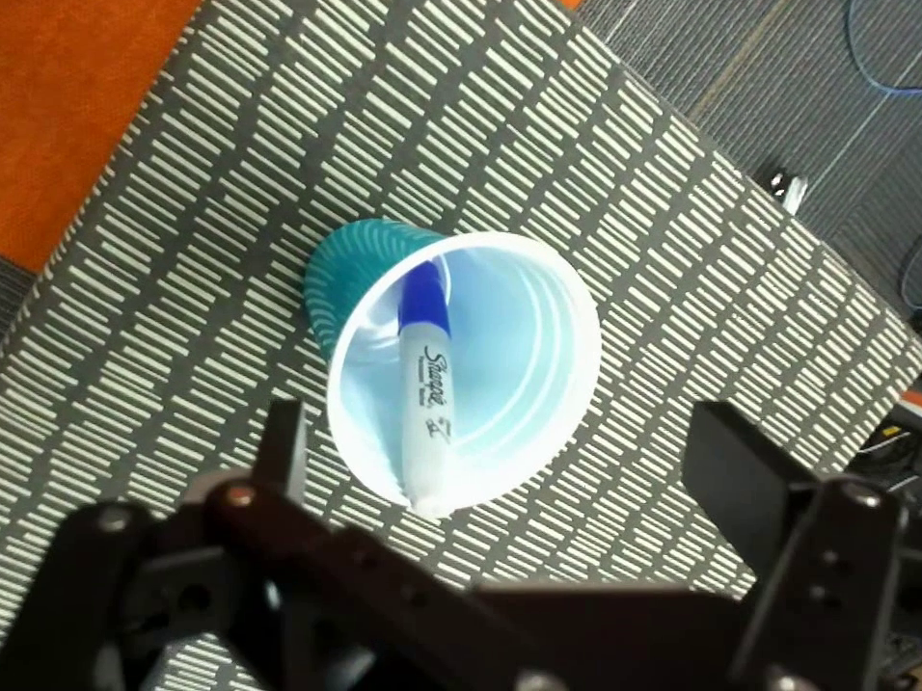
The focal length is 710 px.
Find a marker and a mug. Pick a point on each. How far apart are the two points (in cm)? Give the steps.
Marker: at (427, 393), depth ~ 25.3 cm
Mug: at (503, 350), depth ~ 27.1 cm
Difference across the image ~ 3.5 cm
Depth difference = 27.1 - 25.3 = 1.8 cm
Straight-line distance = sqrt(difference across the image**2 + depth difference**2) = sqrt(3.5**2 + 1.8**2) = 3.9 cm
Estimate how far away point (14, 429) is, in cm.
31.3
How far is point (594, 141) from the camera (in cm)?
34.3
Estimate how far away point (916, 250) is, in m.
1.220
